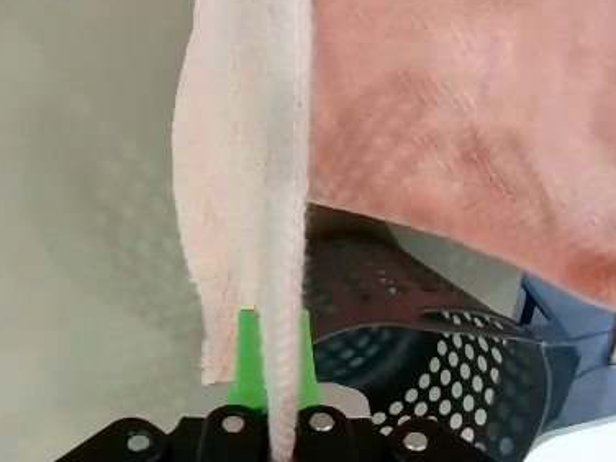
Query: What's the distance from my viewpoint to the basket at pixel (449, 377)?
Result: It's 53.4 cm away.
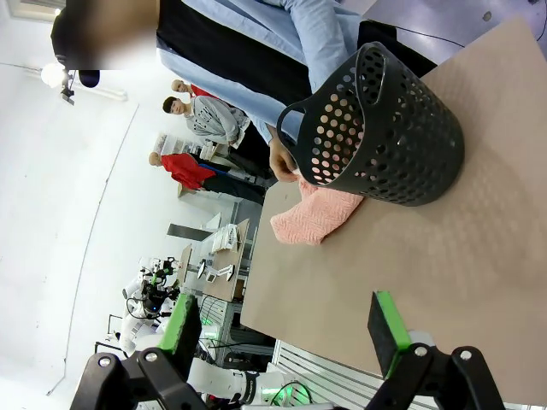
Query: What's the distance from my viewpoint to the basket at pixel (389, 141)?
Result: It's 36.5 cm away.
